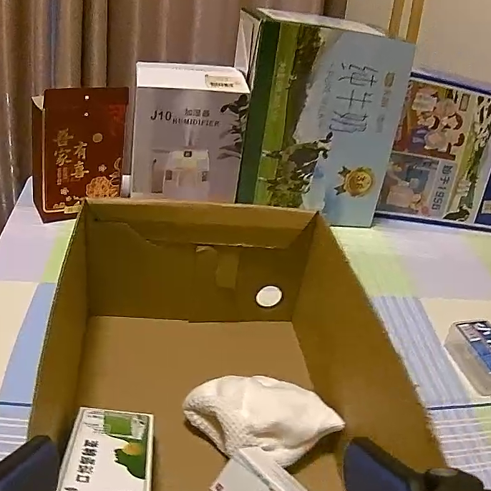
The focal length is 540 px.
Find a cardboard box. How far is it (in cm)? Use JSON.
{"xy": [190, 110], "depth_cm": 59.9}
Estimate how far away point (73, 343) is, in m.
0.418
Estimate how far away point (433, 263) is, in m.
0.681
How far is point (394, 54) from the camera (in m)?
0.572
